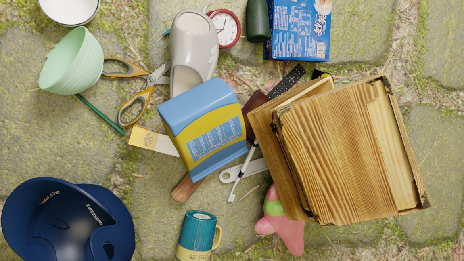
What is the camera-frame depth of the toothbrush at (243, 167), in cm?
91.8
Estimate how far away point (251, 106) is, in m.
0.892
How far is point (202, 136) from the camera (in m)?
0.769
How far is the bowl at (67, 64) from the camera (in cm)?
76.7
